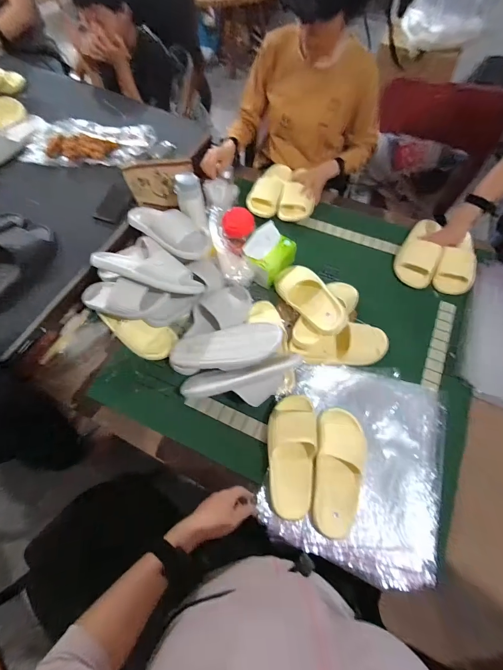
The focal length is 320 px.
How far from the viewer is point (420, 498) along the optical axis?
629 millimetres

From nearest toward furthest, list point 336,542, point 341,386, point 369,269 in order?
point 336,542 < point 341,386 < point 369,269

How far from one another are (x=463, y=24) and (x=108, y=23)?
1393 millimetres

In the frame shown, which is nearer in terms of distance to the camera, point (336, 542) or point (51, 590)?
point (336, 542)

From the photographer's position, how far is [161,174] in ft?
2.650

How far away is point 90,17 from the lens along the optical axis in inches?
41.28

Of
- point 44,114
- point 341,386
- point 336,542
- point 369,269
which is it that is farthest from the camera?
point 44,114

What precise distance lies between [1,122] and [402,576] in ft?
5.069

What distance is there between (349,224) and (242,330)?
0.497m

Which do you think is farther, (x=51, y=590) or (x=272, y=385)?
(x=51, y=590)

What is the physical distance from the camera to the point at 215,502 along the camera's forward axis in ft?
1.667

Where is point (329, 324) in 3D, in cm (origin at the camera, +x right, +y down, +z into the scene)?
(18.5, -2.4, 75.1)

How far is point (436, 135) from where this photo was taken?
3.426 ft

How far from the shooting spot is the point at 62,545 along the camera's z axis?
80.1cm

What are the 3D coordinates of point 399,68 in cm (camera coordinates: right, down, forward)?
(68.3, -123.5, 146.3)

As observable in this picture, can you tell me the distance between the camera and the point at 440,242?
881mm

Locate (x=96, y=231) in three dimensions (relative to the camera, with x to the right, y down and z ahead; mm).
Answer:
(-458, -305, 936)

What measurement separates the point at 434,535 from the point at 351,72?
1136 mm

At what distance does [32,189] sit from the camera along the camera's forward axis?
2.994 feet

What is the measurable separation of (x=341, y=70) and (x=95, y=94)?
791 millimetres

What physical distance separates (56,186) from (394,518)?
1.206m

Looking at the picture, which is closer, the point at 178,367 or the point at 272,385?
the point at 272,385

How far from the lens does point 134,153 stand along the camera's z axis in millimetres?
940
